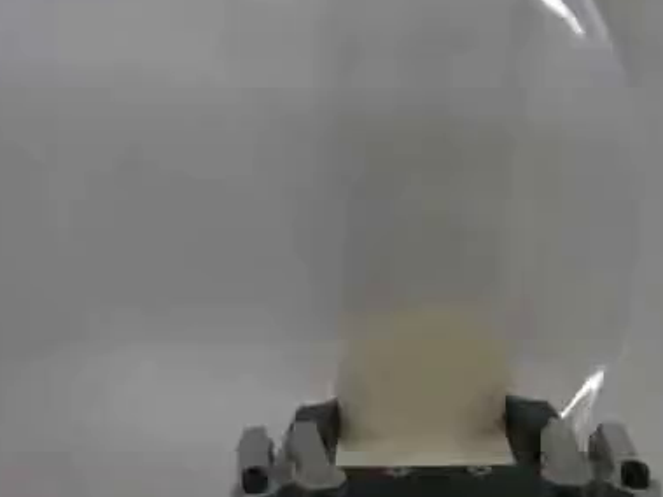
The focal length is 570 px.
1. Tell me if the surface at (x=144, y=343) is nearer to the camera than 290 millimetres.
yes
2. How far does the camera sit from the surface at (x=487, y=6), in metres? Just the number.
0.23
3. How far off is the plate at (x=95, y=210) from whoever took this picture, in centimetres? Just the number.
22
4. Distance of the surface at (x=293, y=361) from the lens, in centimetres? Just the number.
23
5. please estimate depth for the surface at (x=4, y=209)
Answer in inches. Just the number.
9
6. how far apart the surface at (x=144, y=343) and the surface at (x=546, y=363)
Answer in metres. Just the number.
0.17
